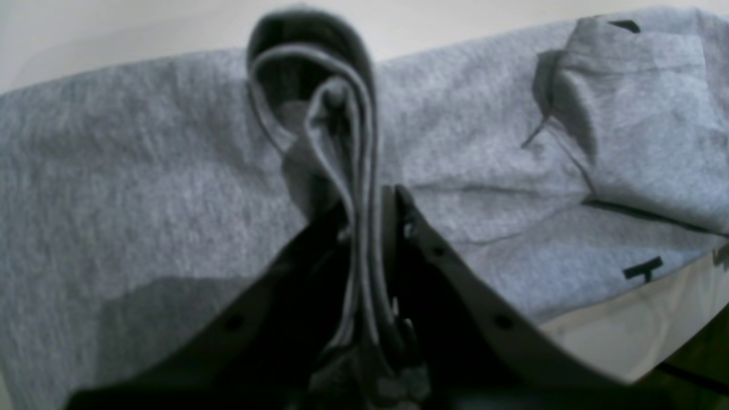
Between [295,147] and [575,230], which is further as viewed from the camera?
[575,230]

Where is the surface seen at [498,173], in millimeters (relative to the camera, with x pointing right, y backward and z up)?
(65, -156, 18)

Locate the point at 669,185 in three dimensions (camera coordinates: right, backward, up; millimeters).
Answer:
(179, -183, 13)

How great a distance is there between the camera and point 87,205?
10.8 cm

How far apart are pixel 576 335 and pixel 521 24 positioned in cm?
20.0

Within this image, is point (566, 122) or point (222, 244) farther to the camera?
point (566, 122)

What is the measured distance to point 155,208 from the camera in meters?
0.112

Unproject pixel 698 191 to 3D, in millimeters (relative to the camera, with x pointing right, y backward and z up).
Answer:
(203, -188, 10)

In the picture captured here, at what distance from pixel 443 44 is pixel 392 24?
2.9cm

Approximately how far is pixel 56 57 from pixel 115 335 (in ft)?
0.362

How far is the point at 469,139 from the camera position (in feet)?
0.524

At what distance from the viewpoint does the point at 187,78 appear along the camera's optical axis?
0.365 feet

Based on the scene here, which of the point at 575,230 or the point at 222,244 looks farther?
the point at 575,230

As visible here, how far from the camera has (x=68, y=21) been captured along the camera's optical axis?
0.393 ft

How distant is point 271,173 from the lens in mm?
121

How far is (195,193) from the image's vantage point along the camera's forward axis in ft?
0.379

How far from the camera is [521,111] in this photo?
6.61 inches

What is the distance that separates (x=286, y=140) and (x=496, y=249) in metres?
0.115

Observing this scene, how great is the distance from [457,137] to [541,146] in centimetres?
5.1

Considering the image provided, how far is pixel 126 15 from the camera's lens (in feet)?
0.409

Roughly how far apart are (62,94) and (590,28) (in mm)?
228
